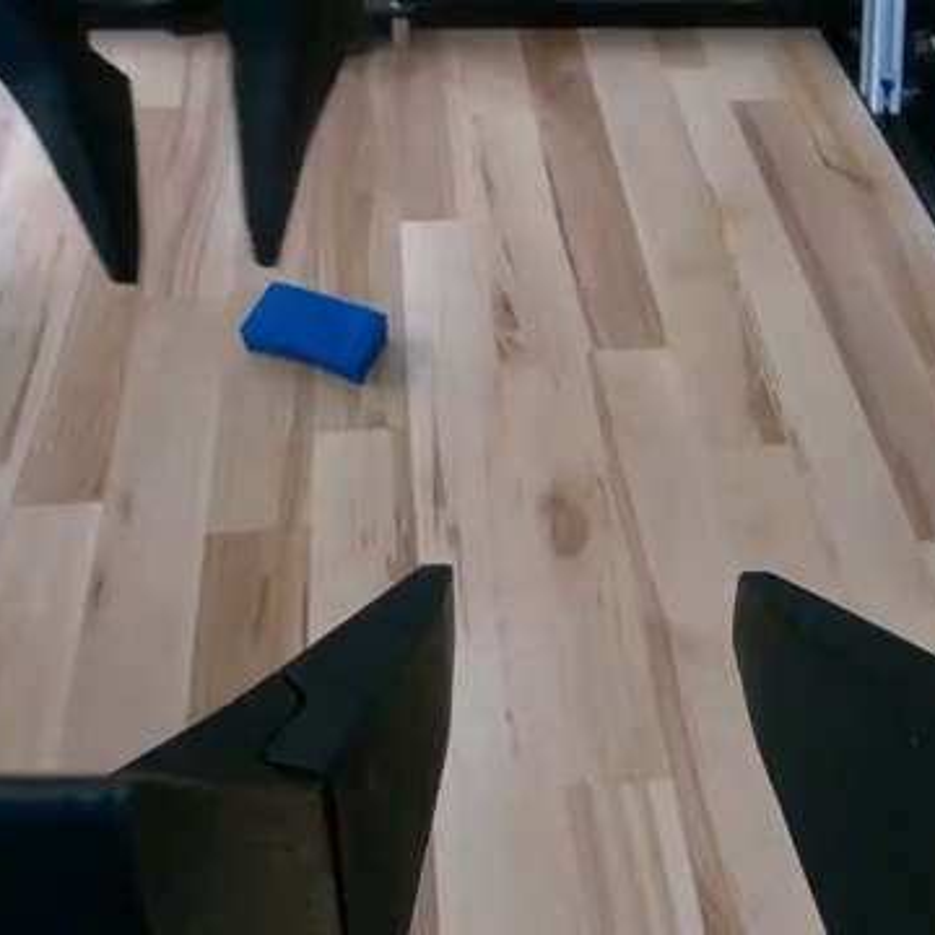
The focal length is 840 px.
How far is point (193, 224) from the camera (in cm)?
45.7
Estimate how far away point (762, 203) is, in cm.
49.8
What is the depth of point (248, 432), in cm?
38.2
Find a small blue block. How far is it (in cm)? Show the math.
Position in the image: (315, 328)
Opposite edges: (252, 311), (381, 351)
Apparent span = √((381 − 252)² + (351 − 311)²) = 135 px
Real span ≈ 6.5 cm
Distance = focal length × real span / apparent span = 840 × 6.5 / 135 = 40.4 cm
